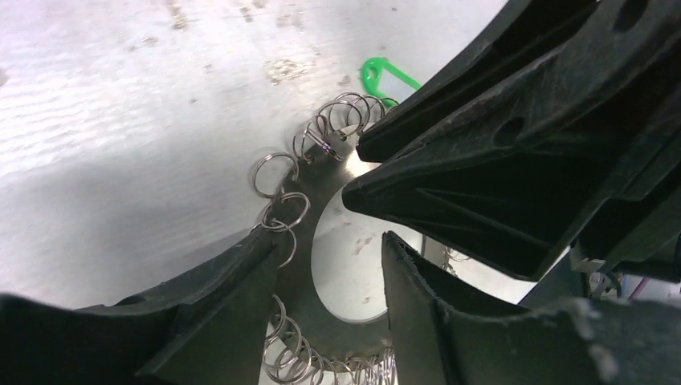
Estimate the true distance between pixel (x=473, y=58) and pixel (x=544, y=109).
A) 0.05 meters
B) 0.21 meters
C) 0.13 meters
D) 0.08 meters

A

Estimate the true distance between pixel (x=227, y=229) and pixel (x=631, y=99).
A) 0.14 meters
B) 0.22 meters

A

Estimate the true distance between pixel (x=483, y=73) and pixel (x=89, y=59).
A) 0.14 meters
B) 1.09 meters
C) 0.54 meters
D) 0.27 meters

A

